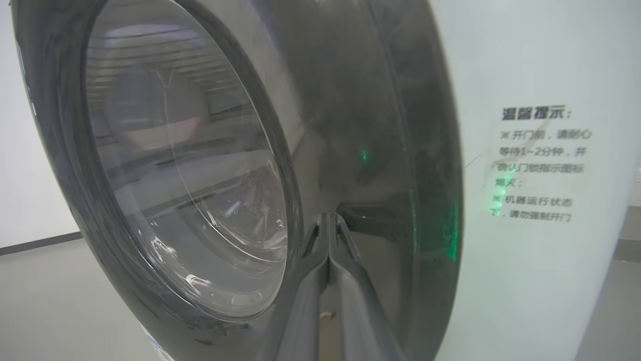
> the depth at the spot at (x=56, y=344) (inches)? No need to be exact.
24 inches
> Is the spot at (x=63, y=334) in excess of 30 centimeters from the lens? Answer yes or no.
yes
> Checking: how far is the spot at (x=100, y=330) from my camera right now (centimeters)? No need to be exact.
65 centimeters
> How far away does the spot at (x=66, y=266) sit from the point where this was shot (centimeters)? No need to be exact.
96 centimeters
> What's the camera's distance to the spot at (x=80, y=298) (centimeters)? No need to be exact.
78 centimeters
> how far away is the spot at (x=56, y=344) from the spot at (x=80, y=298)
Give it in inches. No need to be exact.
8 inches
